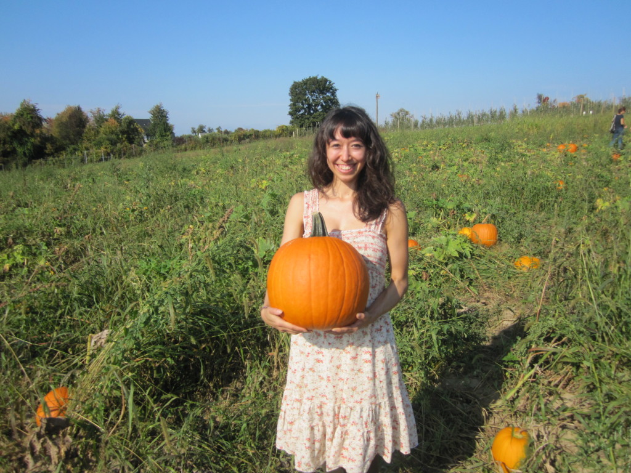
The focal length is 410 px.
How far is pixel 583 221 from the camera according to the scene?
285cm

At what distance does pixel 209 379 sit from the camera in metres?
2.63

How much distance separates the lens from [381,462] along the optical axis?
2.16 m

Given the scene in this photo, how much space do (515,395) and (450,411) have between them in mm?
391

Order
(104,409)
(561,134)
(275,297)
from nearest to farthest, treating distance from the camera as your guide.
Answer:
1. (275,297)
2. (104,409)
3. (561,134)

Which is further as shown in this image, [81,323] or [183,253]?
[183,253]

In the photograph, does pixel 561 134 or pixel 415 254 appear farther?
pixel 561 134

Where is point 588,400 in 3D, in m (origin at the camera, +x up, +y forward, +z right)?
(-0.86, 2.15, 1.43)

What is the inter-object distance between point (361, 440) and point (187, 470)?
0.94m

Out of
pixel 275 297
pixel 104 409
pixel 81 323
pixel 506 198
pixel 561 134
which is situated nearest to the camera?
pixel 275 297

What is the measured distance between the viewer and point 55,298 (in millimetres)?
2992

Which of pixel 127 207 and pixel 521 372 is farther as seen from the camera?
pixel 127 207

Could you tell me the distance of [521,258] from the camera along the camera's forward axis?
3734 mm

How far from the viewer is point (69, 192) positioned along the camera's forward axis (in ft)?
22.2

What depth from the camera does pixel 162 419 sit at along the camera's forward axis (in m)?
1.85

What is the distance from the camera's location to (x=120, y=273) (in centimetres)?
339

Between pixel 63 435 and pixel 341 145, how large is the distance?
1806 millimetres

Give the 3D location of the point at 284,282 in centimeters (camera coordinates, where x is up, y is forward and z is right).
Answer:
(-17, 146, -11)

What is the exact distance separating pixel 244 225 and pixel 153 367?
2.12m

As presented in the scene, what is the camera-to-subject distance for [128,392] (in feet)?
7.04

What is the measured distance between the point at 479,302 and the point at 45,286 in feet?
10.6

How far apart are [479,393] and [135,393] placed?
199cm

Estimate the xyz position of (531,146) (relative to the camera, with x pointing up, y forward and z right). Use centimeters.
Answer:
(223, 1021, 537)
